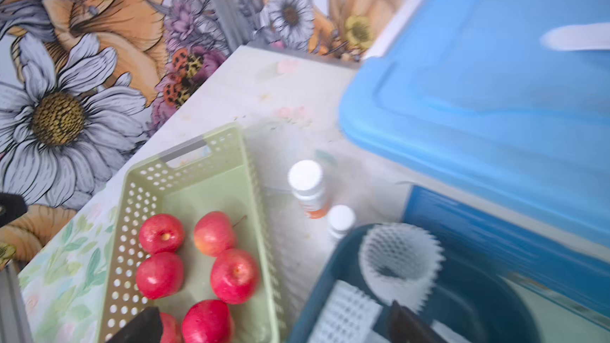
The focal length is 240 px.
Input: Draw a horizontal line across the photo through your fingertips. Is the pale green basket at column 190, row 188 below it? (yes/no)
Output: No.
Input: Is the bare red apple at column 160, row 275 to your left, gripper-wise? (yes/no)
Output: yes
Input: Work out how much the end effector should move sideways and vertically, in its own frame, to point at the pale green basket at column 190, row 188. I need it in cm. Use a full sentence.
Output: The in-plane displacement from the gripper axis to the pale green basket at column 190, row 188 amounts to 15.8 centimetres left and 11.7 centimetres down.
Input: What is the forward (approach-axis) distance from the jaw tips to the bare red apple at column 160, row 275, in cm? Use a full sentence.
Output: Looking down the gripper's axis, the fingertips are behind the bare red apple at column 160, row 275 by 16.1 centimetres.
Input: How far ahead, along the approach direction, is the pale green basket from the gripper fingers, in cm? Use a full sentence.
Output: The fingertips would come level with the pale green basket after a forward move of 31.9 centimetres.
